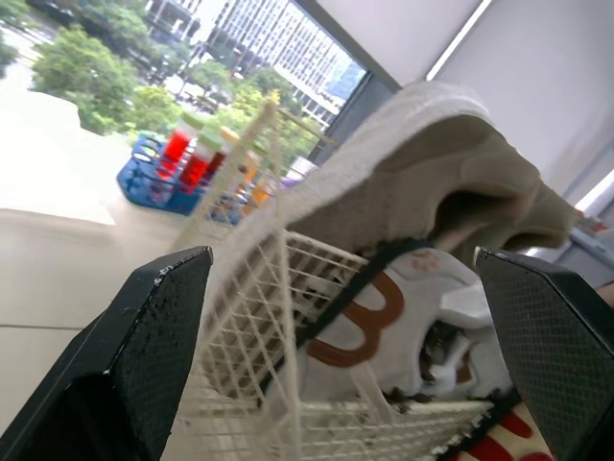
Measured from the camera, the spot at x=139, y=200 is 511 millimeters away.
The spot at x=508, y=360 sits 89 millimeters from the camera.
The spot at x=172, y=175 is at a depth of 542 millimeters.
Comparing how far the spot at x=596, y=373 and the spot at x=436, y=56 are from the camera, the nearer is the spot at x=596, y=373.
Measured in 3D, the distance from the spot at x=172, y=175 to the spot at x=158, y=414 is 513 millimeters.
